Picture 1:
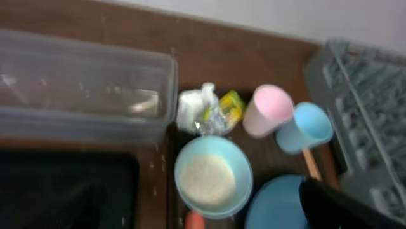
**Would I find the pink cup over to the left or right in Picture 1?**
right

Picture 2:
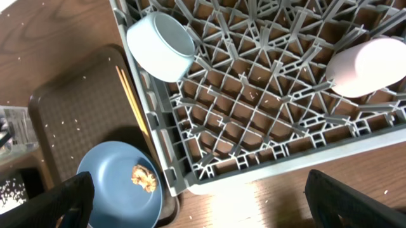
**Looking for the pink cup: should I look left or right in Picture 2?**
right

